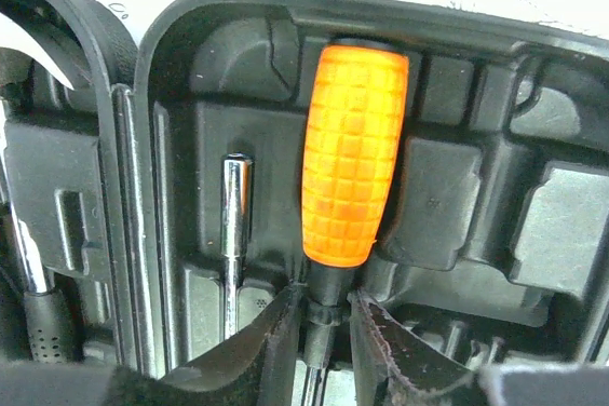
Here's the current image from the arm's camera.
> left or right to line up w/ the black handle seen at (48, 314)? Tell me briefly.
That's left.
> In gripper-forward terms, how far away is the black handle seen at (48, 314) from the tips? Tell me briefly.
0.8 centimetres forward.
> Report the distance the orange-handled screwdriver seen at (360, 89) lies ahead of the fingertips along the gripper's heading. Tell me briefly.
2.0 centimetres ahead.
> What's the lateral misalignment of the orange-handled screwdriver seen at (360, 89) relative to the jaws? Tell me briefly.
Roughly 0.9 centimetres to the right for the orange-handled screwdriver seen at (360, 89).
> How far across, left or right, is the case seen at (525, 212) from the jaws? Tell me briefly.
Should be 5.7 centimetres to the right.
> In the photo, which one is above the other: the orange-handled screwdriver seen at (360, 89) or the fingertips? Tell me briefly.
The orange-handled screwdriver seen at (360, 89) appears above the fingertips in the photo.
